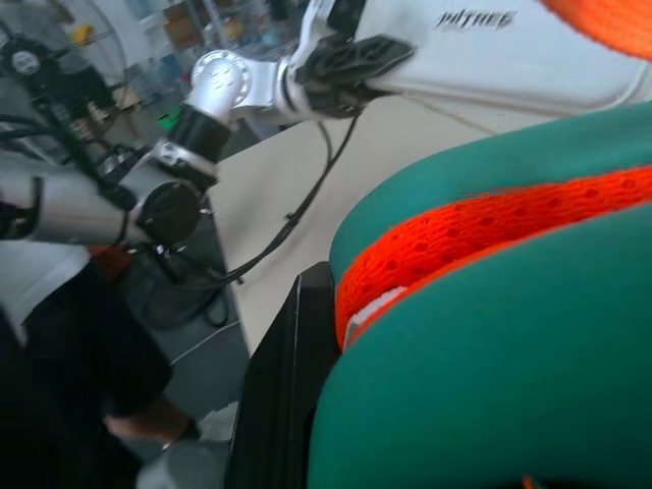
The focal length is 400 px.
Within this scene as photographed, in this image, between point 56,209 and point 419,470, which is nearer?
point 419,470

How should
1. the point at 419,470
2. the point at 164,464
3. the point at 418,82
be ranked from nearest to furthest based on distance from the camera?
the point at 419,470
the point at 418,82
the point at 164,464

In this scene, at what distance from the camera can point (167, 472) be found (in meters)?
0.41

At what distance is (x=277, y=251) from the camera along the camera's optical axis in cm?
43.7

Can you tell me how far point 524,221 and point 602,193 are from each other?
1.4 centimetres

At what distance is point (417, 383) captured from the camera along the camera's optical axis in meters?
0.05

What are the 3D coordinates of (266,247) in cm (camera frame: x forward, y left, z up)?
(45.0, 6.0, -0.3)

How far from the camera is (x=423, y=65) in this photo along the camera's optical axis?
0.24 m

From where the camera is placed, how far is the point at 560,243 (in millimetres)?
57

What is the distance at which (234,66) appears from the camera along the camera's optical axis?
1.139 feet

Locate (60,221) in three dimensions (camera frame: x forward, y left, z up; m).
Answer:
(0.300, 0.196, 0.017)

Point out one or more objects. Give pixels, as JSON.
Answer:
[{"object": "orange webbing strap", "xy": [479, 255]}]

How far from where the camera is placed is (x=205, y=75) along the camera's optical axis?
1.143ft

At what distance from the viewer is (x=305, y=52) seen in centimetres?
30.4

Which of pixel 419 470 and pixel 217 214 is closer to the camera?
pixel 419 470

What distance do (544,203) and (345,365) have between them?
41mm

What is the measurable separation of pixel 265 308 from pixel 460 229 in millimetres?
336

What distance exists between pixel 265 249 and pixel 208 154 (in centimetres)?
12.1
